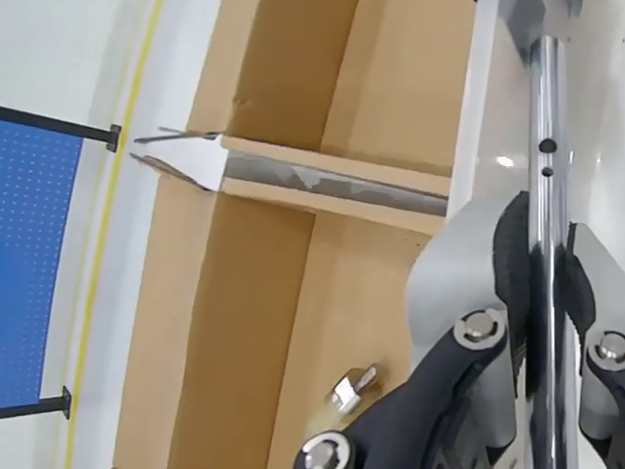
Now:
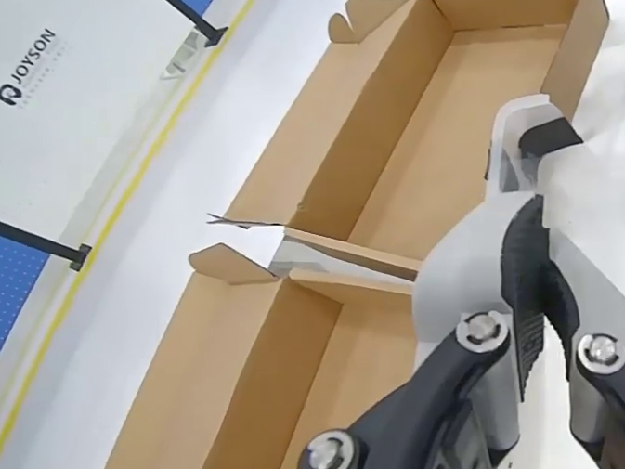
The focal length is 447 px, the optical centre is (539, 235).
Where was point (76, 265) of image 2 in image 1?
[111, 146]
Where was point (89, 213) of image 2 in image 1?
[109, 92]
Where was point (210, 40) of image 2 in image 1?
out of view
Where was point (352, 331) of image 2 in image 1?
[330, 249]
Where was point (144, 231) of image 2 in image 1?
[167, 107]
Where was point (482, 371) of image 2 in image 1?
on the gripper
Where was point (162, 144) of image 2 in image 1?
[162, 8]
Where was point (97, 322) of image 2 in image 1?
[146, 202]
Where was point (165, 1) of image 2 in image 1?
out of view
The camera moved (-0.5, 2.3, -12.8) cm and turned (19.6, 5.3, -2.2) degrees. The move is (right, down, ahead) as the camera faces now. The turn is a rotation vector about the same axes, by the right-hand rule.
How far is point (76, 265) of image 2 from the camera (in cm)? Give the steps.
In image 1: (111, 146)
Lens distortion: too large to triangulate
Estimated depth ≈ 208.2 cm
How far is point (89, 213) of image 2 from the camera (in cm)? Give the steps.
In image 1: (109, 92)
Lens distortion: too large to triangulate
Estimated depth ≈ 218.6 cm
